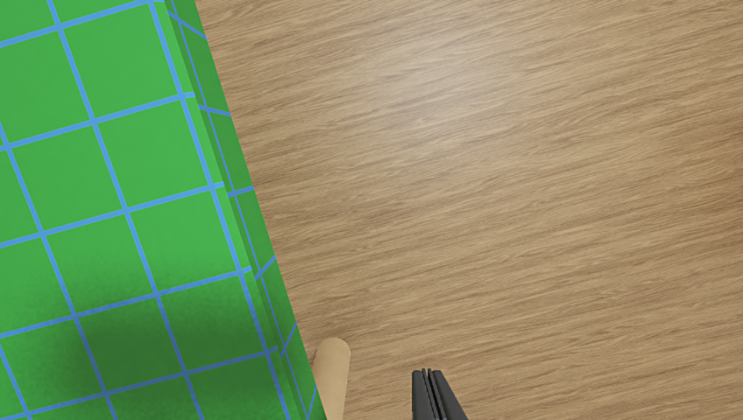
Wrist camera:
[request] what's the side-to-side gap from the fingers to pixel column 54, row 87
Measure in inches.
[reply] Close to 4 inches left.
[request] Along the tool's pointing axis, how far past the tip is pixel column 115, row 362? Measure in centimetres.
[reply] About 1 centimetre, forward only.
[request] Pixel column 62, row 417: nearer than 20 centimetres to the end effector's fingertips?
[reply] Yes
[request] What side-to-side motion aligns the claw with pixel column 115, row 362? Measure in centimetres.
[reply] Should be 10 centimetres left.
